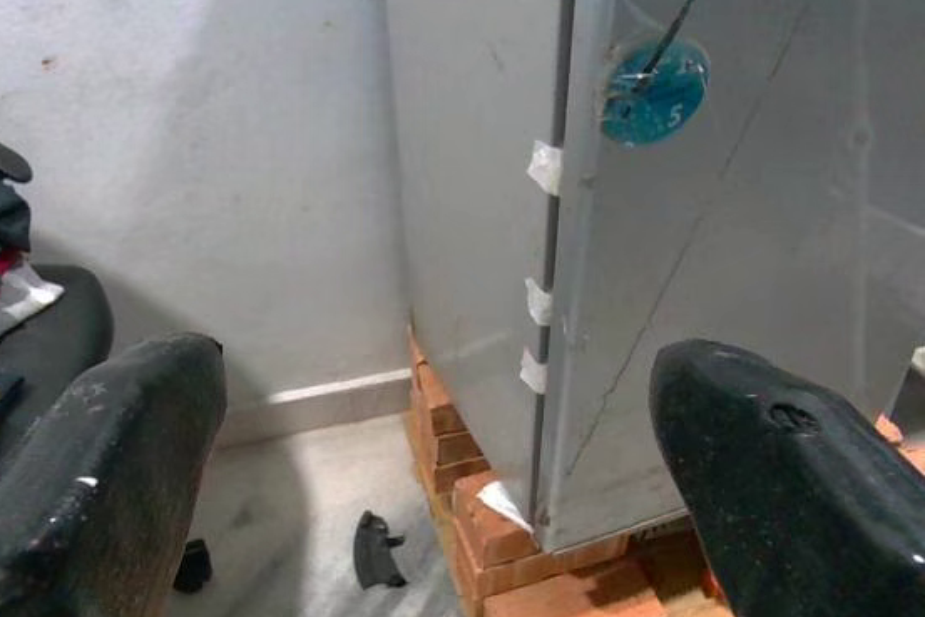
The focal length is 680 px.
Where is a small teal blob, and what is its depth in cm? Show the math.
Position in the image: (651, 109)
Endpoints: (655, 42), (655, 141)
Span in the image = 141 - 42 = 99 px
Real span ≈ 6.4 cm
Depth = focal length * real span / span in the image = 680 * 6.4 / 99 = 44.0 cm
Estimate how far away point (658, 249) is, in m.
0.515
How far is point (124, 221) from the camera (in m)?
0.920
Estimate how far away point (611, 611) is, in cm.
82.3
